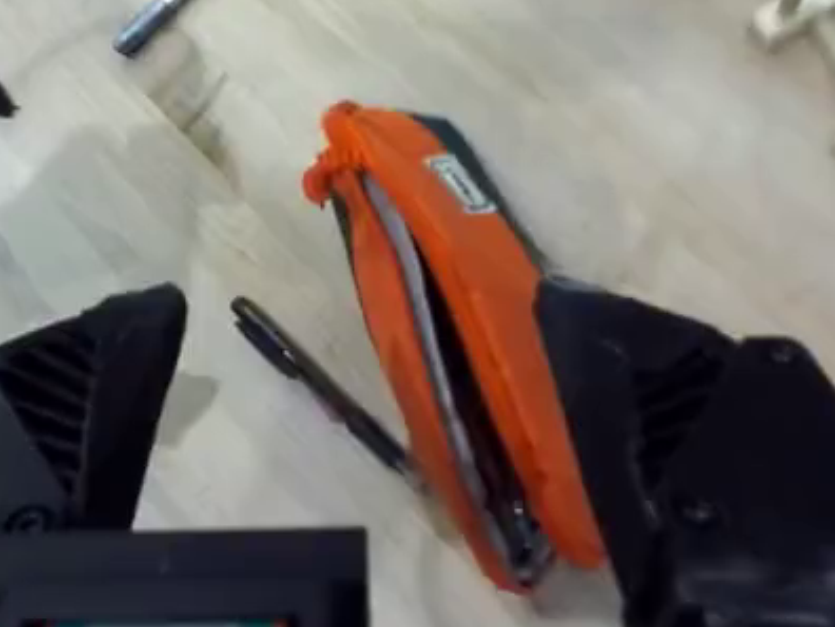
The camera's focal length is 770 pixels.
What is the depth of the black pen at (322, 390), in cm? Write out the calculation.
Actual size ≈ 13.4 cm
Edge pixels: (232, 301), (407, 474)
Size in pixels = √((407 - 232)² + (474 - 301)²) = 246 px
Distance from the camera = focal length × actual size / size in pixels = 770 × 13.4 / 246 = 41.9 cm
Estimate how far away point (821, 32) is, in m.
0.35
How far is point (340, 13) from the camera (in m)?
0.45
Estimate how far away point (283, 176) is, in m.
0.45
